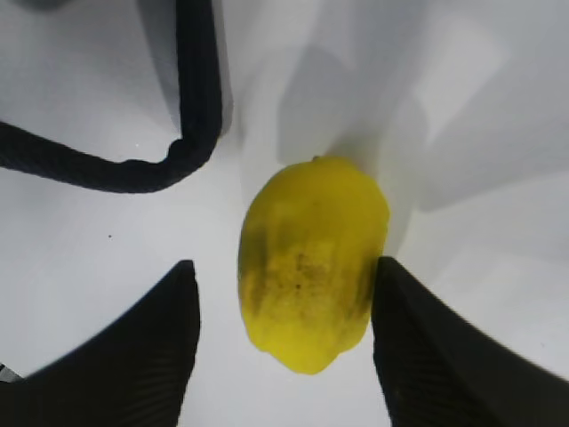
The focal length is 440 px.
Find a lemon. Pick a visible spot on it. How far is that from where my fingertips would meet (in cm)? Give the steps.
Where the fingertips would meet: pixel (282, 288), depth ≈ 12.1 cm
Lemon: pixel (315, 229), depth ≈ 11.7 cm
Ahead = object depth − fingertip depth = 11.7 − 12.1 = -0.4 cm
Right of the fingertips ≈ 0.9 cm
Down from the fingertips ≈ -1.7 cm
Straight-line distance = √(ahead² + right² + down²) = √((-0.4)² + 0.9² + (-1.7)²) = 2.0 cm
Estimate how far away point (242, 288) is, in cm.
12.9
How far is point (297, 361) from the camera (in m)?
0.126
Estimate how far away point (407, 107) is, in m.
0.136
